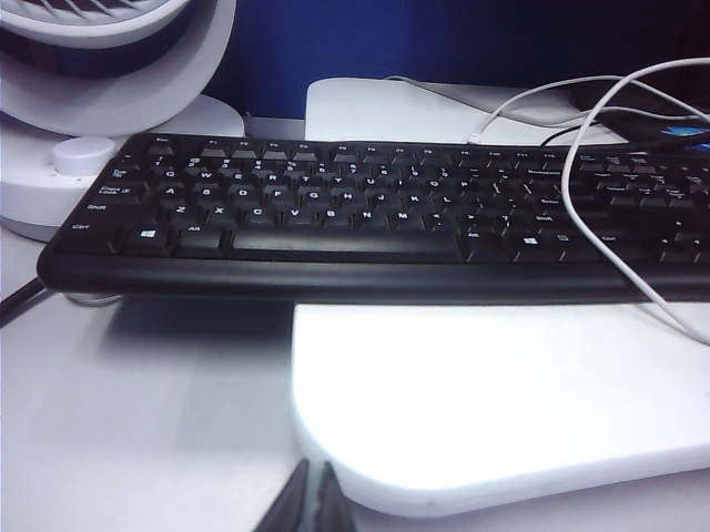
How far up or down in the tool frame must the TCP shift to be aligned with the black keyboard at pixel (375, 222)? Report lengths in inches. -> It's 0.8 in down.
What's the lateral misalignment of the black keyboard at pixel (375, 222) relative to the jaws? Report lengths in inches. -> About 0.5 in right, I think.
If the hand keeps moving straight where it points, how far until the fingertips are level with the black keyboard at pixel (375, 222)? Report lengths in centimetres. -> 16.2 cm or so.
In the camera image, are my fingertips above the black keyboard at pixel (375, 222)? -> No.
